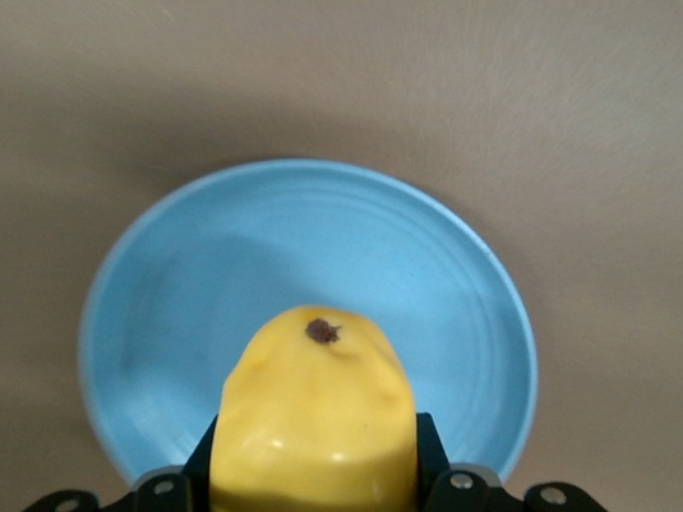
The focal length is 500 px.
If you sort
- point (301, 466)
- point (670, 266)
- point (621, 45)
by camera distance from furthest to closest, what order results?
point (670, 266) > point (621, 45) > point (301, 466)

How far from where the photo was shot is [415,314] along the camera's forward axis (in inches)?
8.45

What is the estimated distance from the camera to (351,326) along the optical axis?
4.84 inches

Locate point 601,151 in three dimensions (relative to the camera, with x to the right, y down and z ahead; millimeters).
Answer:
(107, -43, 199)

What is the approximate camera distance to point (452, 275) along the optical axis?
0.20m

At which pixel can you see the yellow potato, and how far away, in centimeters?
(315,433), 10.5 centimeters

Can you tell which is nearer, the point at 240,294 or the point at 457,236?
the point at 457,236

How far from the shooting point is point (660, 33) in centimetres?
18.5

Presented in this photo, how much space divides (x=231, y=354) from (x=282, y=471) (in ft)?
0.45

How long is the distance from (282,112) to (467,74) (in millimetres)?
77

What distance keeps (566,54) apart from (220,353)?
19.7 cm

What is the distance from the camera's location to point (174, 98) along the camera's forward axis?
0.21m

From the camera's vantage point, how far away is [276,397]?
0.361ft

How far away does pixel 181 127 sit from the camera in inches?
8.31

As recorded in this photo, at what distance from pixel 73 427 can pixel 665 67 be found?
318 mm

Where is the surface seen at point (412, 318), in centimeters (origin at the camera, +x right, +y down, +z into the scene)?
(3.1, 2.7, 21.6)

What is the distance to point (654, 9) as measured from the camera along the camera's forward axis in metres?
0.18

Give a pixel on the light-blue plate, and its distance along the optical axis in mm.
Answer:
(328, 244), 212 mm

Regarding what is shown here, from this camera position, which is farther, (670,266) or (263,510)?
(670,266)
